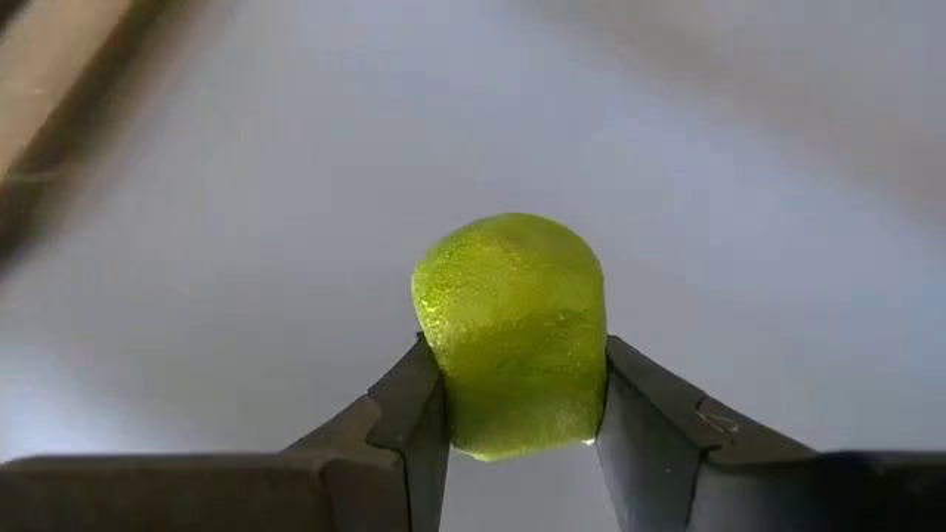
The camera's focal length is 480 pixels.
How much is the width of the lime-green ball (inches)? Just the number.
1.3

Measure the lime-green ball for me, longest side. Give it in inches. Just the number.
1.8

